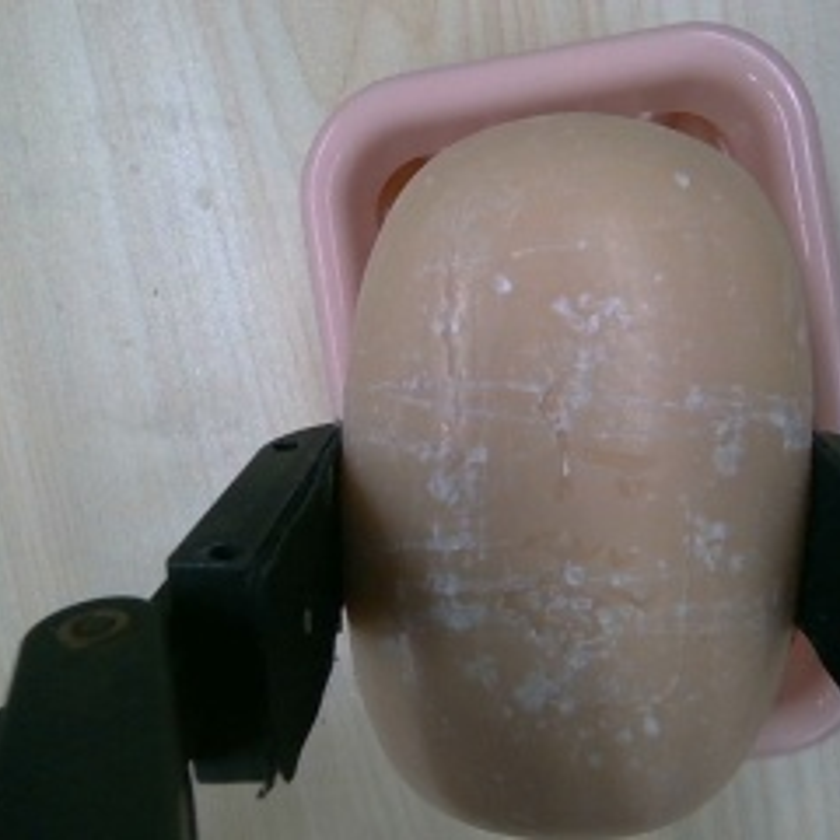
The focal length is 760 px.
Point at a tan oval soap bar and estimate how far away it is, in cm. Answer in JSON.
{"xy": [579, 393], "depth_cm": 7.6}
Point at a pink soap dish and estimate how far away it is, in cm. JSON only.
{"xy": [691, 78], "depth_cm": 11.7}
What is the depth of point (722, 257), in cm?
7.9
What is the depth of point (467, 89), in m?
0.12
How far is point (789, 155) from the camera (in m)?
0.12
